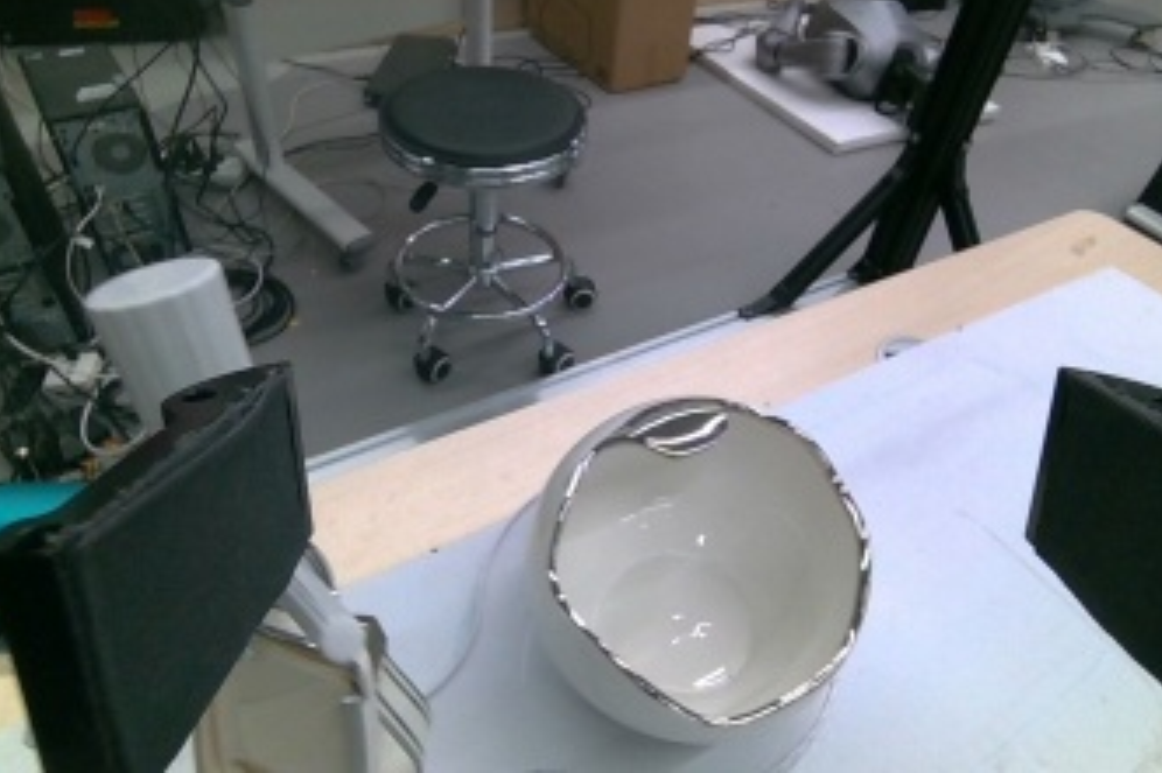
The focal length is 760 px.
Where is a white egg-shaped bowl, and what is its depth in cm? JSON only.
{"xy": [698, 571], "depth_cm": 36.0}
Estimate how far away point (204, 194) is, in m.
1.744
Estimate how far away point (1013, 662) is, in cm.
36.1
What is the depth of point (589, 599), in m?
0.344
